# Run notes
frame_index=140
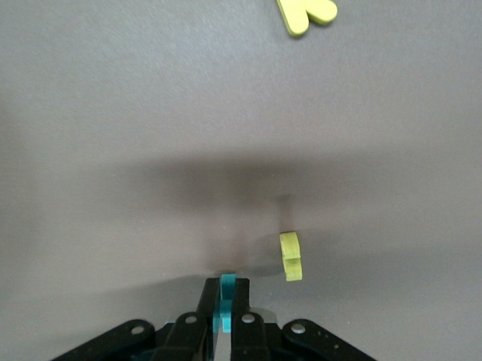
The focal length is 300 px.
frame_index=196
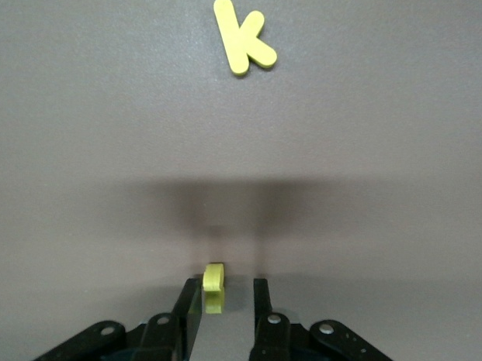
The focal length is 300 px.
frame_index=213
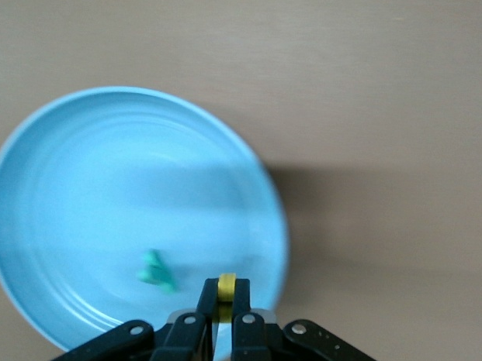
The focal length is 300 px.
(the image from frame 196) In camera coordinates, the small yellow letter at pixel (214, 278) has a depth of 15.1 centimetres.
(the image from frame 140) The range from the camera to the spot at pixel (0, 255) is 16.3 centimetres.
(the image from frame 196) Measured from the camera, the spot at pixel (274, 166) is 15.3 centimetres away.
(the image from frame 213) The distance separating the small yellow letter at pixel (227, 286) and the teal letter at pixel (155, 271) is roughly 8.1 centimetres.
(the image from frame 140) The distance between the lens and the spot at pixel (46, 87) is 14.3 centimetres.
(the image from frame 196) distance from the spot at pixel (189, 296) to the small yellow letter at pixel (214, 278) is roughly 1.6 centimetres
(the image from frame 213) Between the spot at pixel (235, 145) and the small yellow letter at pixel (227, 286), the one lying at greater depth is the spot at pixel (235, 145).
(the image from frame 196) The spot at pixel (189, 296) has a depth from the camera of 14.1 centimetres.
